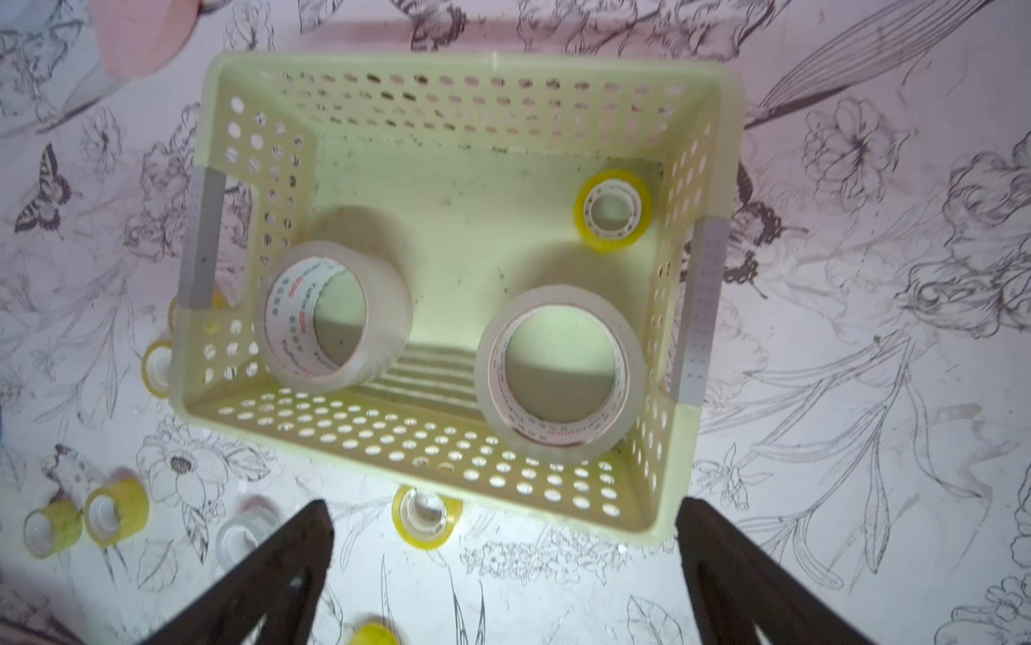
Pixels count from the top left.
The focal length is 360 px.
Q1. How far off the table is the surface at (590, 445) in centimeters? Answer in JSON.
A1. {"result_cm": 4.9}

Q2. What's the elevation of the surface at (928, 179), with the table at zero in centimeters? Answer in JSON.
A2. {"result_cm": 0.0}

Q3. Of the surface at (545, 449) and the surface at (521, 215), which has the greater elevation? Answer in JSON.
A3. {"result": "surface at (545, 449)"}

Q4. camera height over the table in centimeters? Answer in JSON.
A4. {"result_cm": 26.0}

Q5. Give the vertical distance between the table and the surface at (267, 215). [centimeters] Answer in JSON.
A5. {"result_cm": 4.1}

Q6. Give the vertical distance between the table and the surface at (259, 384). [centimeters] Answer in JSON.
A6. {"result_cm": 3.2}

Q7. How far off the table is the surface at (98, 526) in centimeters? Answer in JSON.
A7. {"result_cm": 1.5}

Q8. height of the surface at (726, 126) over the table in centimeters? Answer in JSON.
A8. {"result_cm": 8.6}

